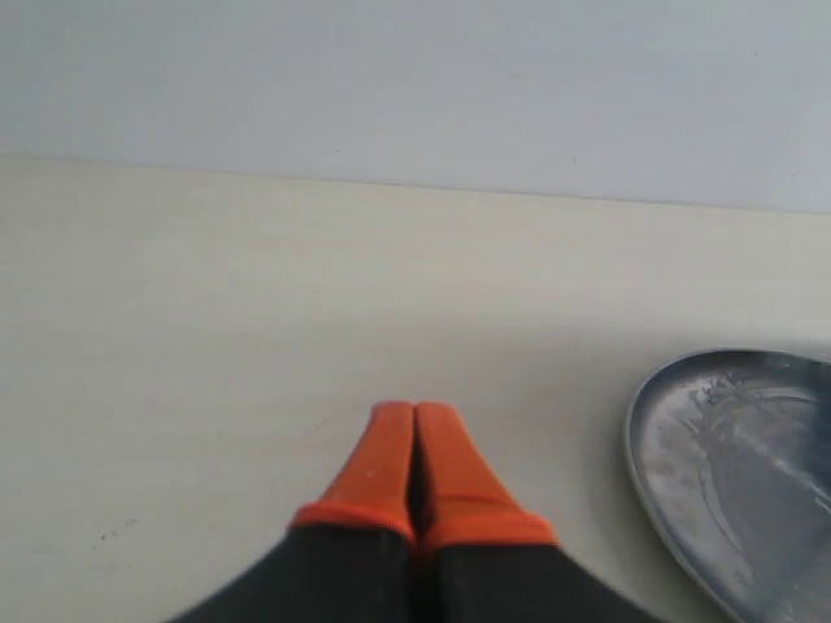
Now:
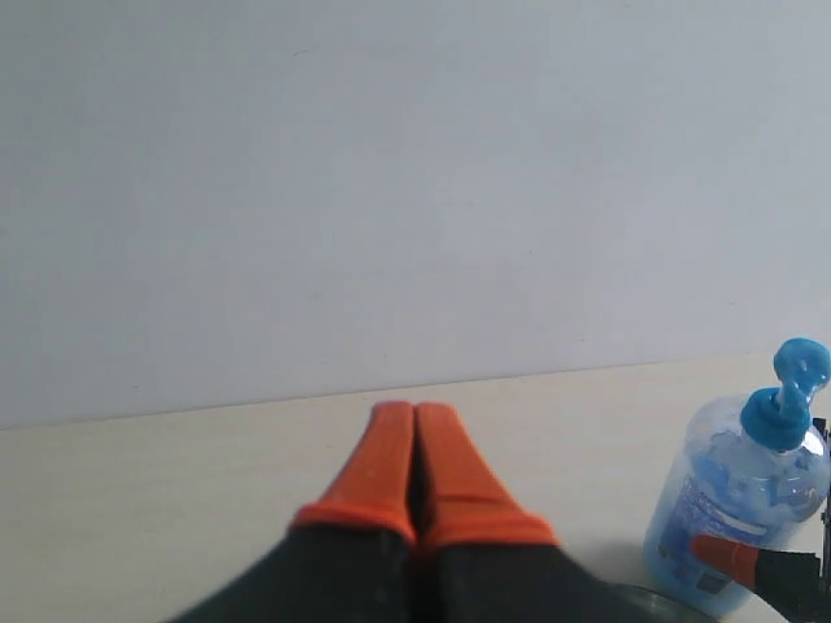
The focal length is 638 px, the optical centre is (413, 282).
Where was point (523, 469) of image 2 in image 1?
[715, 271]
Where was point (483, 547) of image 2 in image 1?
on the gripper
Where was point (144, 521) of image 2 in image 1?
[342, 244]
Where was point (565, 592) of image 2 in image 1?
on the gripper
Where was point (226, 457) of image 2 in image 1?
[413, 217]
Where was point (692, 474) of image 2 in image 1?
out of view
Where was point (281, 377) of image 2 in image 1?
[468, 160]
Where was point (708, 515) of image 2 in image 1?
out of view
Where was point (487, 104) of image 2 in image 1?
out of view
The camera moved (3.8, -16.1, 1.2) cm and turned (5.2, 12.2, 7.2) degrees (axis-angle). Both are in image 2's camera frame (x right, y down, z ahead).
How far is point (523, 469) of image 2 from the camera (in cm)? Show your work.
In image 1: (715, 271)
Lens distortion: small
With the camera's turn undone = (715, 271) rotated by (-5.2, -12.2, -7.2) degrees = (562, 301)
Shift in y = 301 - 469 = -168 px
Pixels from centre = 301 - 282 = 19 px
Depth = (focal length * move down - pixels from centre * move ahead) / shift = (638 * (-16.1) - 19 * 1.2) / (-168) = (-10271.8 - 22.8) / (-168) = -10294.6 / (-168) = 61.3 cm
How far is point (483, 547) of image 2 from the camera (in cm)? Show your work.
In image 1: it moves with the camera, so can't triangulate
Depth by eye ~ 7.3 cm
